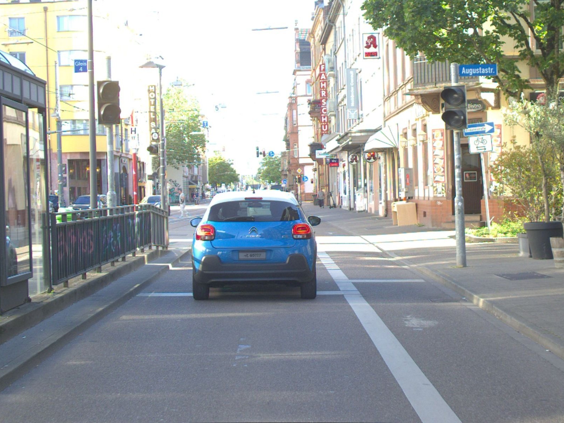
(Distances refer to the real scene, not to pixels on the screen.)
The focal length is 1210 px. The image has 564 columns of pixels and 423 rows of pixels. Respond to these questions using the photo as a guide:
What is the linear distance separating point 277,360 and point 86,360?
1.70 metres

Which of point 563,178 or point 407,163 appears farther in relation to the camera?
point 407,163

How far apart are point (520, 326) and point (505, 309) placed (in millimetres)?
1126

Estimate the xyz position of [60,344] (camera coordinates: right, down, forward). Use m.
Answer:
(-2.05, 1.23, 11.22)

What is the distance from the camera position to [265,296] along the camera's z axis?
16.7 m

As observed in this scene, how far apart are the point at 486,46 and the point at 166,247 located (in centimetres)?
1012

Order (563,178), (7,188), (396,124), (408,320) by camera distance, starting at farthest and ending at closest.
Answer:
(396,124) → (563,178) → (408,320) → (7,188)

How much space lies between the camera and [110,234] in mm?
18027

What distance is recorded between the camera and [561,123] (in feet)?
62.4

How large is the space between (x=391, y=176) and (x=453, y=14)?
91.2 ft

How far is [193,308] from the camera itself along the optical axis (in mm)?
15124

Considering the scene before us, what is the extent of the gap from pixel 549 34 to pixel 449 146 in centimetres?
603

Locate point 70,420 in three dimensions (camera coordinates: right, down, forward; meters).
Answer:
(-1.41, 1.38, 8.06)

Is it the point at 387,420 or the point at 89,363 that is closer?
the point at 387,420

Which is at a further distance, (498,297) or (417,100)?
(417,100)

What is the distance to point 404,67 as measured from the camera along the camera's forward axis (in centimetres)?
4770

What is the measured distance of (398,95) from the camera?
4996cm

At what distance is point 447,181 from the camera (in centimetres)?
3733

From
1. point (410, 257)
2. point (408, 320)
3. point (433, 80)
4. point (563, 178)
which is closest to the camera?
point (408, 320)

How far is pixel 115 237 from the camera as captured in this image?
18686 mm

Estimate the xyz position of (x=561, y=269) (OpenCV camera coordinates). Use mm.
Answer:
(4337, 899, 18728)

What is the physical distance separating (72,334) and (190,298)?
4868 mm

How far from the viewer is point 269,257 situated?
51.3 feet
